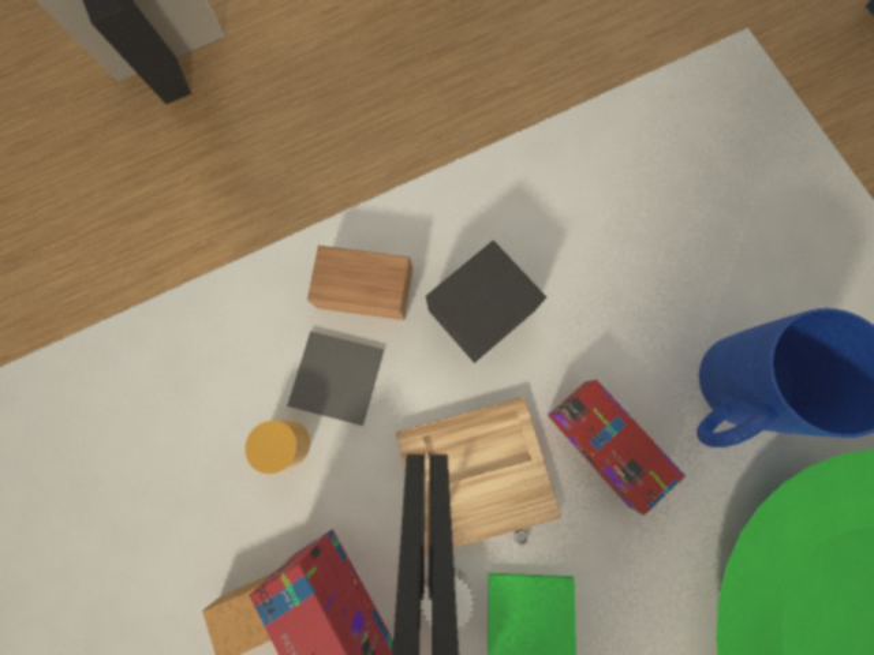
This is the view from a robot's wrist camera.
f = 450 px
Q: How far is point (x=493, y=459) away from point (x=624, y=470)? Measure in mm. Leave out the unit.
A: 91
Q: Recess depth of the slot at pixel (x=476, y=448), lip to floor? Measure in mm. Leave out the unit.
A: 6
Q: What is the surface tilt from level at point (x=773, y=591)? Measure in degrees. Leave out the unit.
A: 17
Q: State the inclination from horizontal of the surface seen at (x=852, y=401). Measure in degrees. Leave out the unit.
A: 89
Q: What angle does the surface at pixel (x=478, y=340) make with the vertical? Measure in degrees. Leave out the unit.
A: 90
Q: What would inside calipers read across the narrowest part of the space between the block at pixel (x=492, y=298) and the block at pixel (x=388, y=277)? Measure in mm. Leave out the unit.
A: 17
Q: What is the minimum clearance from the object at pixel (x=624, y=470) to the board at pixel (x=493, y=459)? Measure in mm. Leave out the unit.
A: 14
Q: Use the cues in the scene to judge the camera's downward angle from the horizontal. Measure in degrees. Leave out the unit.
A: 79
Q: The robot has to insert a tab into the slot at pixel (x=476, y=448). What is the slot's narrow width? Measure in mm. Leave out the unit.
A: 37
